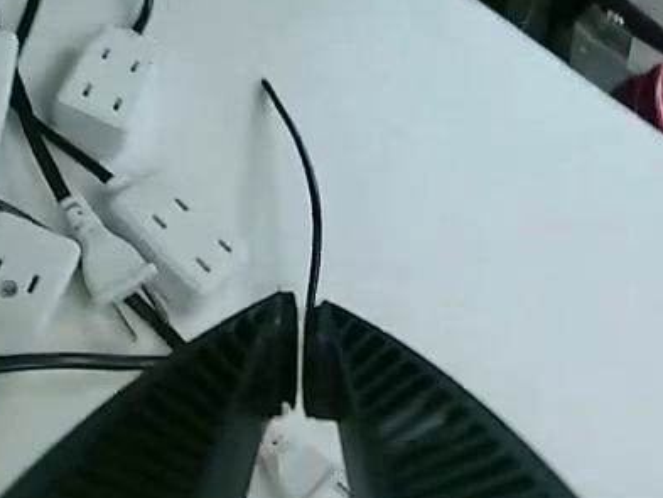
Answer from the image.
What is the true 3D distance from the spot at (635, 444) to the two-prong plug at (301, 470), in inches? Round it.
That's roughly 6 in.

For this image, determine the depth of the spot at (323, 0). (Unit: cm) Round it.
It's roughly 39 cm from the lens.

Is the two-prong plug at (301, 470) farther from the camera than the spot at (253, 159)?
no

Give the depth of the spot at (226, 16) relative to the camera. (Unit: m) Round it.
I'd estimate 0.35 m.

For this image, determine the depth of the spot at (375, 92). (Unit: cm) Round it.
I'd say 37 cm.

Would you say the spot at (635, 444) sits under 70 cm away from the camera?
yes

